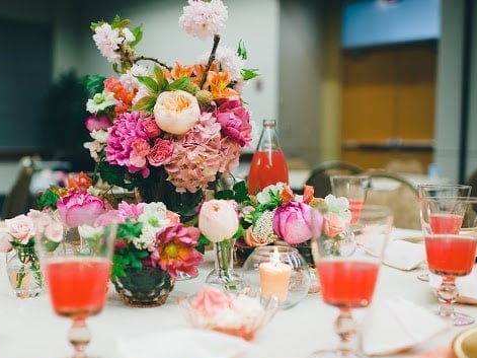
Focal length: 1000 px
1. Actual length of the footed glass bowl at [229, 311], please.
4.3 inches
